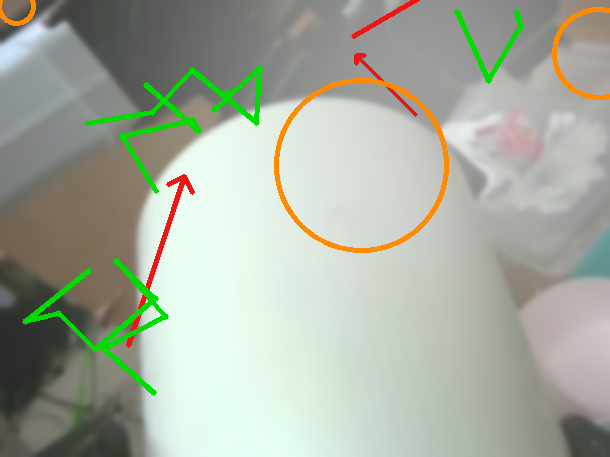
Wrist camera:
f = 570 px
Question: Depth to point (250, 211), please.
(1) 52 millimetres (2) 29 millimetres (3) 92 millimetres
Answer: 3

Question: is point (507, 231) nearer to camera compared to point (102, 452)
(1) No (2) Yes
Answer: 1

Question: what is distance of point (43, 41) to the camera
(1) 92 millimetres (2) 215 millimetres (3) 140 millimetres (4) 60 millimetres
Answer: 2

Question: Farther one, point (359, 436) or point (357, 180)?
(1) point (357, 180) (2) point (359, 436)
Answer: 1

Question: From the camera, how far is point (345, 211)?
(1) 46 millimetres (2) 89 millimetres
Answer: 2

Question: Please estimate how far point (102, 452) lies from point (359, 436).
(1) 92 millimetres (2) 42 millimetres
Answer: 2

